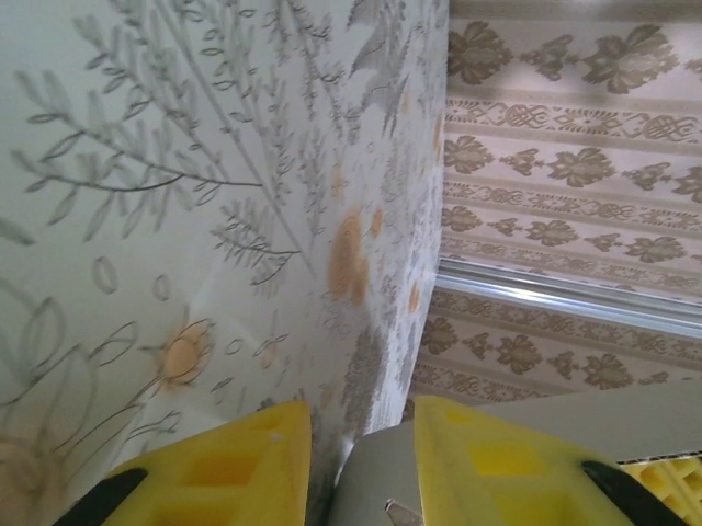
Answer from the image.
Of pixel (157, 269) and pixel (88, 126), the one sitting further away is pixel (157, 269).
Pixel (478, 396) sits 67.8cm from the camera.
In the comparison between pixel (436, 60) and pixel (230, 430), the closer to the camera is pixel (230, 430).
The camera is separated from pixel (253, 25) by 10.5cm.
